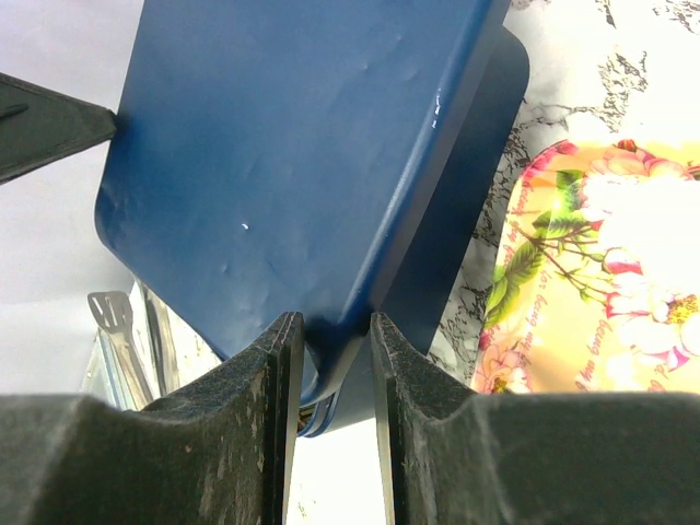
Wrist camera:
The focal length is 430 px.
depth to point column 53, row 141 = 20.0 centimetres
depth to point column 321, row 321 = 14.7 centimetres
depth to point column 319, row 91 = 15.1 centimetres
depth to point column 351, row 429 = 23.6 centimetres
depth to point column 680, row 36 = 13.4 centimetres
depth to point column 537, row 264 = 16.1 centimetres
